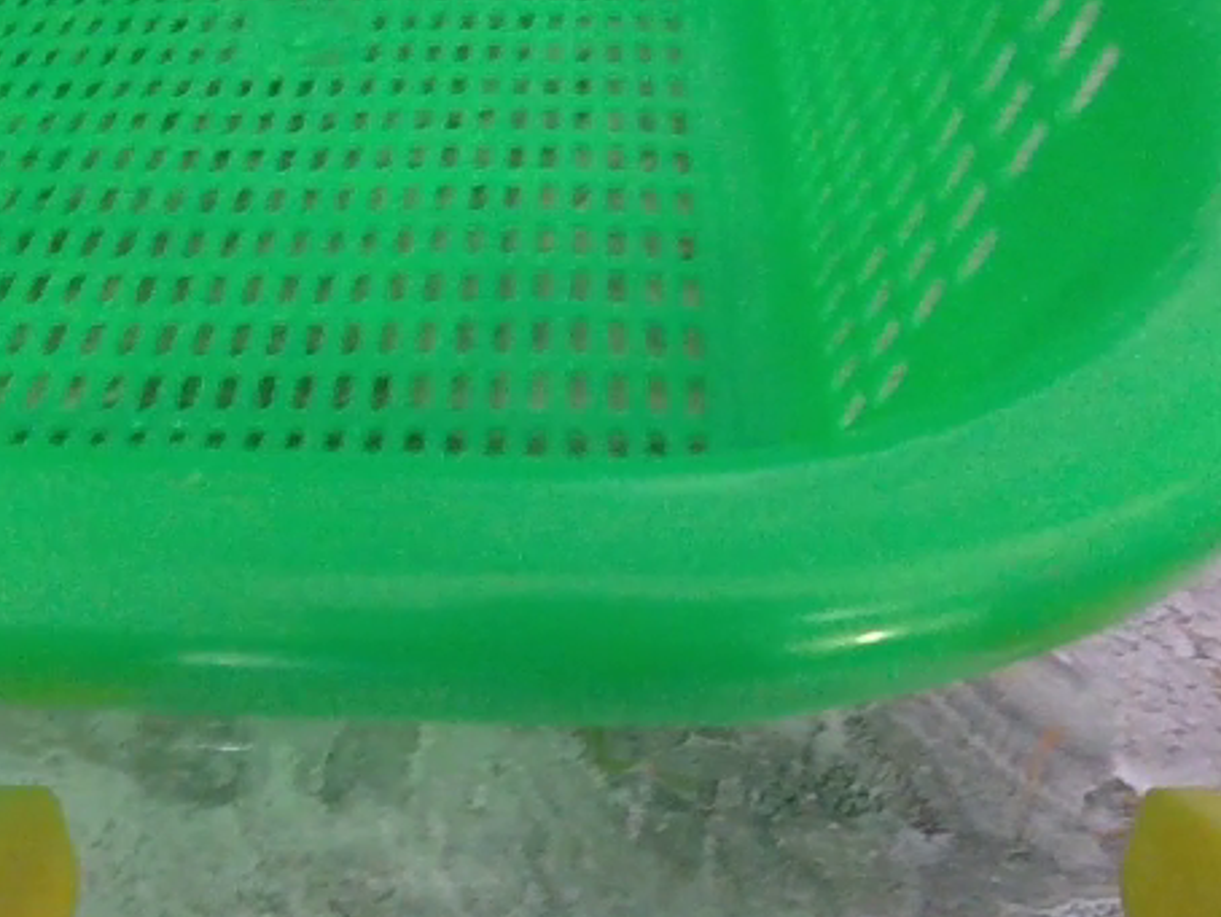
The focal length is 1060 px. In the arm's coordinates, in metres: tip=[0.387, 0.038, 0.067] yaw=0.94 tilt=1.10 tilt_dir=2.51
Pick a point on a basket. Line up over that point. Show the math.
Basket: pixel (584, 264)
Where the gripper would land: (593, 850)
Offset right in the image ≈ 0.000 m
Offset up in the image ≈ 0.117 m
Image right, in the arm's axes = (cos(yaw), sin(yaw)) = (cos(0.94), sin(0.94)) = (0.590, 0.808)
Image up, in the arm's axes = (-sin(yaw), cos(yaw)) = (-0.808, 0.590)
Move = offset right × image right + offset up × image up = 0.000 × (0.590, 0.808) + 0.117 × (-0.808, 0.590) = (-0.095, 0.069) m
New position = tip + move = (0.387, 0.038) + (-0.095, 0.069) = (0.292, 0.107) m
Distance to move = √((-0.095)² + 0.069²) = 0.117 m
Lined up before moving (within 0.02 m)? 0.117 ≥ 0.02, so no
